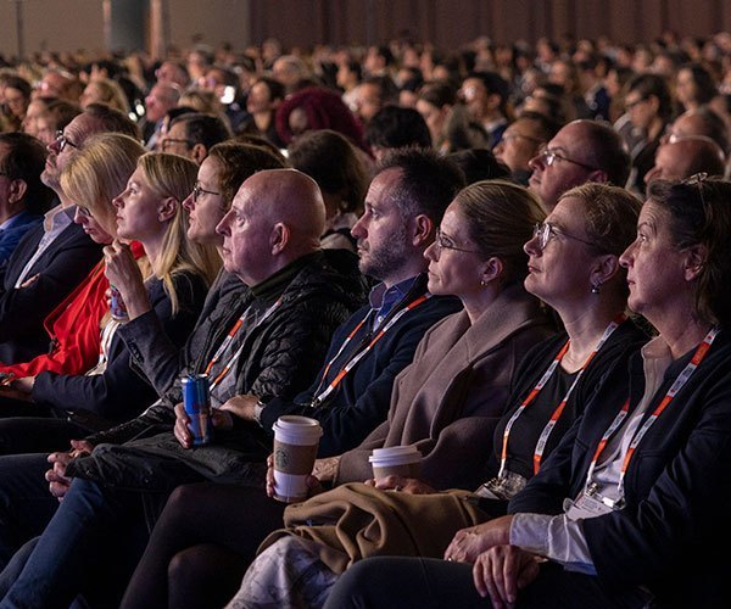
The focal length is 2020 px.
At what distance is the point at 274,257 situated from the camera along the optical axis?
16.2 ft

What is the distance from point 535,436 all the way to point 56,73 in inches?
386

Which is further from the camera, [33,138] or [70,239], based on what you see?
[33,138]

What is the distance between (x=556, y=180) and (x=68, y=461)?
2.23 meters

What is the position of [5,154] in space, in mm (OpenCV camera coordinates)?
(-1303, -545, 7295)

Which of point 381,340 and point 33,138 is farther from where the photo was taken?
point 33,138

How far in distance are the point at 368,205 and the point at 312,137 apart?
1756 millimetres

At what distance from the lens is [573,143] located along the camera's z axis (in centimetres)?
635

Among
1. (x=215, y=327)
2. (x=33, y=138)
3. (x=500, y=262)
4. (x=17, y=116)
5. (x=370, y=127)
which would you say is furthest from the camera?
(x=17, y=116)

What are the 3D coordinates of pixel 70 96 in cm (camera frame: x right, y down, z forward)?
(-190, -133, 1293)

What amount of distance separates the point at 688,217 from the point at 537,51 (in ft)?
100

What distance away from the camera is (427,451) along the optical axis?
13.5ft

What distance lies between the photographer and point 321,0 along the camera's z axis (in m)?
39.5

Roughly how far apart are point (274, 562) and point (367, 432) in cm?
91

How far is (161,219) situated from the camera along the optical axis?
5590 millimetres

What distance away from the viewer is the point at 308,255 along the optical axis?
496 cm

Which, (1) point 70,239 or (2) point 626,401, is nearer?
(2) point 626,401

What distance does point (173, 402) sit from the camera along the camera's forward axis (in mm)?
5007

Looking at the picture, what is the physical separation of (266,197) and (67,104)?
160 inches

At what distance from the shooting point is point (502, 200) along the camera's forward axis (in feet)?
14.3

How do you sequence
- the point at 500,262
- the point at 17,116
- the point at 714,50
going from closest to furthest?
1. the point at 500,262
2. the point at 17,116
3. the point at 714,50

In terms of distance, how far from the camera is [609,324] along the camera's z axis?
395 centimetres

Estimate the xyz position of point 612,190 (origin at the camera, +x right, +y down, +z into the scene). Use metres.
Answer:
(0.50, -0.23, 4.06)
